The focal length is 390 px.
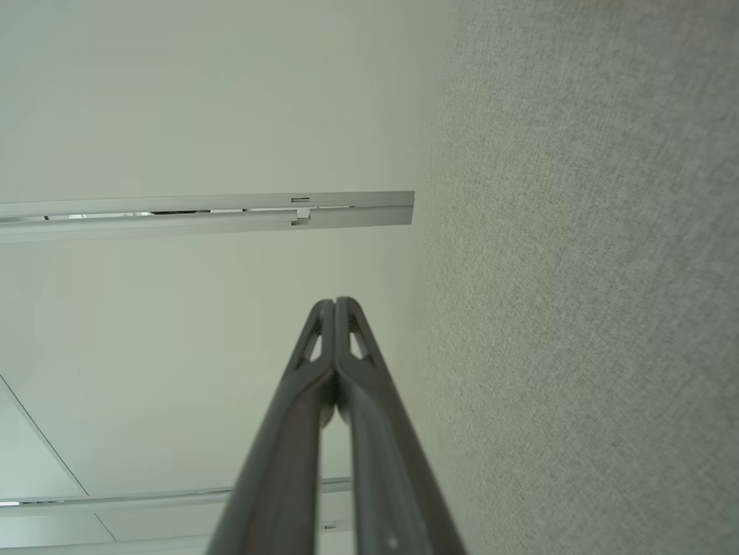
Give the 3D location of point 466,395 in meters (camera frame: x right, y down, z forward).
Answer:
(0.072, 0.088, 0.300)

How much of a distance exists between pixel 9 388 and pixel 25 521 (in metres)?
0.54

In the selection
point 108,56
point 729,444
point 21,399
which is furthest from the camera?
point 21,399

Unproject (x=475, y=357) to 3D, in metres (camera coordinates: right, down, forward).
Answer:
(0.073, 0.056, 0.282)

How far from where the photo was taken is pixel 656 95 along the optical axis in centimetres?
14.3

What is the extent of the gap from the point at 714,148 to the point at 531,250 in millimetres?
94

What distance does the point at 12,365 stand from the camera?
2.212 feet

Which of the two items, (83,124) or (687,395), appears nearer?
(687,395)

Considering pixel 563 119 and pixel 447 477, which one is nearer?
pixel 563 119

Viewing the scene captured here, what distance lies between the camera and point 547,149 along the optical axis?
0.657 feet

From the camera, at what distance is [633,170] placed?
154 millimetres

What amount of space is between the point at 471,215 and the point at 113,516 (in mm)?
1257

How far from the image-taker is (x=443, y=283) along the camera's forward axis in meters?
0.34

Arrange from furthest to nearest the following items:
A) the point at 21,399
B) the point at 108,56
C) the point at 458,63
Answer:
the point at 21,399
the point at 108,56
the point at 458,63

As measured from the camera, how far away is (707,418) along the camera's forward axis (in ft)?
0.43

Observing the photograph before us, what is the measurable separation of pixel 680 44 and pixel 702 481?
143 mm

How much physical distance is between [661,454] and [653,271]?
66mm

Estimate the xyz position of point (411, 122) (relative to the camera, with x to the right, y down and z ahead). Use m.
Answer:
(0.067, -0.254, 0.648)

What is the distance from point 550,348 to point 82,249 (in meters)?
0.70

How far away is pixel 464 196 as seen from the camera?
295mm

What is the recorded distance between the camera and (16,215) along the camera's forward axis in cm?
55.7

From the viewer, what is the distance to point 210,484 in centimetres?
100.3

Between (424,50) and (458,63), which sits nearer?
(458,63)
